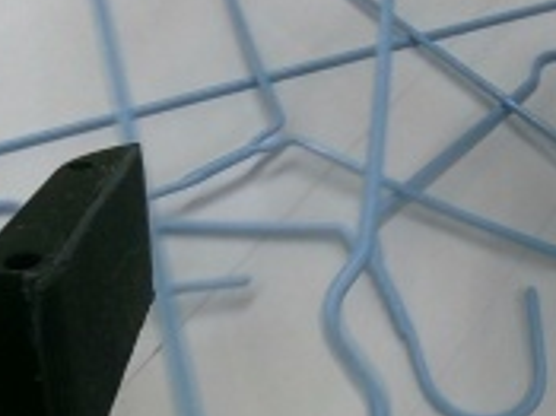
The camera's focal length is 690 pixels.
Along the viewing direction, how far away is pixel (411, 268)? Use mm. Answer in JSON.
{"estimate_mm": 281}
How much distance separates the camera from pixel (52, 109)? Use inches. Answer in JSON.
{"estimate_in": 13.4}
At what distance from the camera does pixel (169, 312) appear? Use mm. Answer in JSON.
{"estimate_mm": 271}
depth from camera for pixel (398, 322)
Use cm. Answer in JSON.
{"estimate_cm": 26.4}
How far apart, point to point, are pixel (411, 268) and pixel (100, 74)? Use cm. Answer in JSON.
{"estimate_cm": 18.4}
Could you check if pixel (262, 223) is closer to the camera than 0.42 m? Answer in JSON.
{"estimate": true}
